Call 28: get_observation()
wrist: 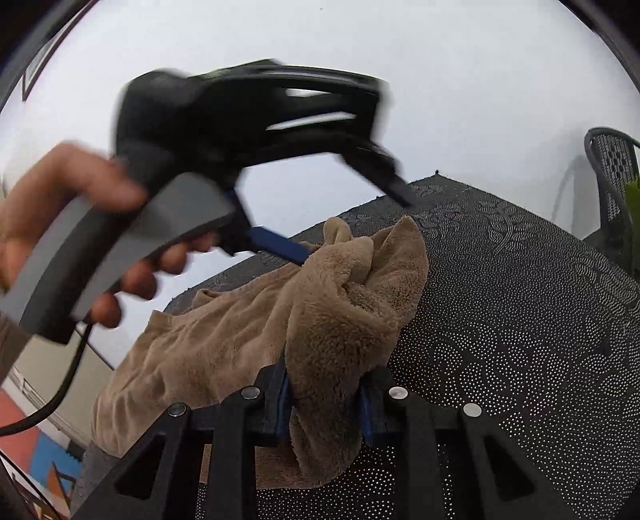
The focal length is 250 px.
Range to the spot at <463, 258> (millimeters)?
269
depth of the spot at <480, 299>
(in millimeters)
211
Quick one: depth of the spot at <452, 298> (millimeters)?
231
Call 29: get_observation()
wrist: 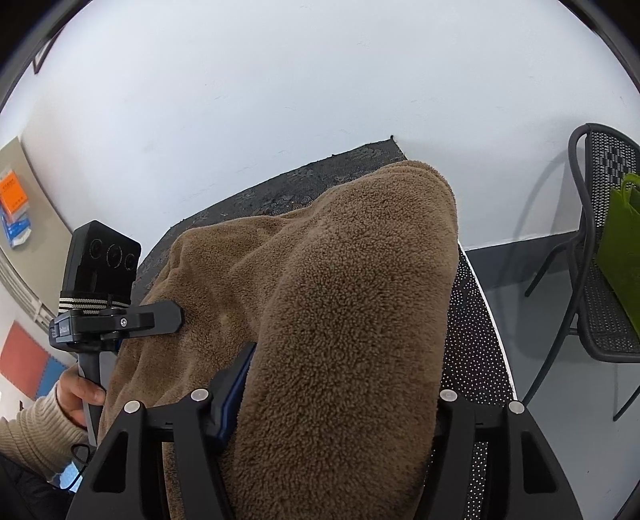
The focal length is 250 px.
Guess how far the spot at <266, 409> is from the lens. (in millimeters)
63
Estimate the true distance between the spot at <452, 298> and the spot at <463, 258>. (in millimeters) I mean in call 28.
70
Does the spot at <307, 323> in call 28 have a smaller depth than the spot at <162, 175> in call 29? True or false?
true
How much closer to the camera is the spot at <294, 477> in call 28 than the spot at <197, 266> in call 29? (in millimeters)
47
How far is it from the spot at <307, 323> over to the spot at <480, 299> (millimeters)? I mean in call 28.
204
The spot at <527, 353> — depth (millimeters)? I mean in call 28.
143
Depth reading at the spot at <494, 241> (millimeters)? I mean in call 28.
263
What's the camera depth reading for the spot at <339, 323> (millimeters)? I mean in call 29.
73
